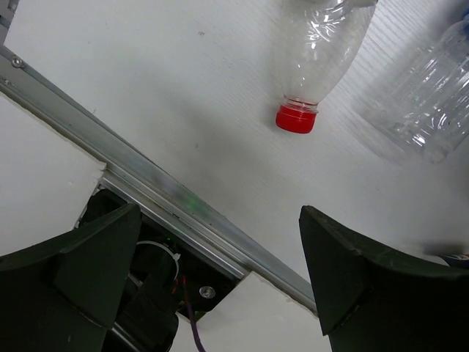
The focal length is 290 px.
Question: Moving the center of a region of interest from the blurred ribbed bottle located at (429, 110) over to the metal rail located at (146, 183), is the horizontal move to the left or right?
A. right
B. left
Answer: B

Question: Suppose I rotate this shot 90° clockwise to make it portrait. Will the metal rail located at (146, 183) sit lower or higher in the frame than the blurred ribbed bottle located at (429, 110)?
A. higher
B. lower
Answer: A

Question: Treating the image as a 2D array with row 0 at the bottom, is the metal rail located at (146, 183) in a lower-numbered row than the blurred ribbed bottle located at (429, 110)?
A. no
B. yes
Answer: B

